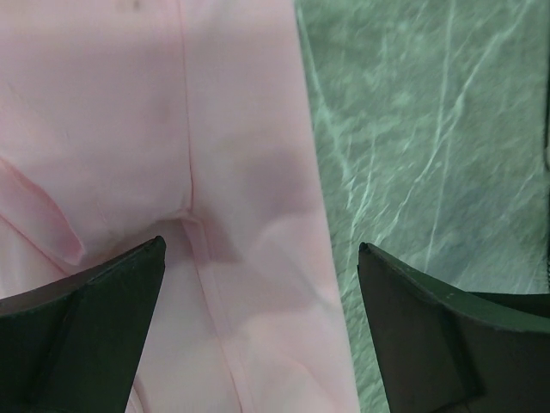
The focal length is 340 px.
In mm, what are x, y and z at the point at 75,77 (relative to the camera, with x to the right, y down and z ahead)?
(-81, -53, 135)

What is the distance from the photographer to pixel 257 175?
0.608 feet

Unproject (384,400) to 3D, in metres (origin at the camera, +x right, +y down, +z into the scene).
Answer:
(0.106, 0.183, 0.318)

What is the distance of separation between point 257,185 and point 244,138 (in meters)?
0.03

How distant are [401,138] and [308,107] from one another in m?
0.09

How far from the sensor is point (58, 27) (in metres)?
0.13

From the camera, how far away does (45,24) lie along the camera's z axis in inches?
5.00

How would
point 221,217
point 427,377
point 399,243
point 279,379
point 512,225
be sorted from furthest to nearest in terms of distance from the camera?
1. point 512,225
2. point 399,243
3. point 279,379
4. point 221,217
5. point 427,377

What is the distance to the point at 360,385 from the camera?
0.953 ft

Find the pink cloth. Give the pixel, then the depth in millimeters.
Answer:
(172, 155), 154 millimeters

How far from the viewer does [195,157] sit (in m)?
0.16

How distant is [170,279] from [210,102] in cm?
9.2

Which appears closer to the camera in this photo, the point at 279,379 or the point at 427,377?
the point at 427,377

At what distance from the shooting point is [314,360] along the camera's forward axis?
246mm

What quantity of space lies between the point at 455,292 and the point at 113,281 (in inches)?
3.88

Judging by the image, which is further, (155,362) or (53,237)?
(155,362)

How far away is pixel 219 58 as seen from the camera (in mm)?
166

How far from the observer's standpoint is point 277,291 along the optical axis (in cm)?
21.7
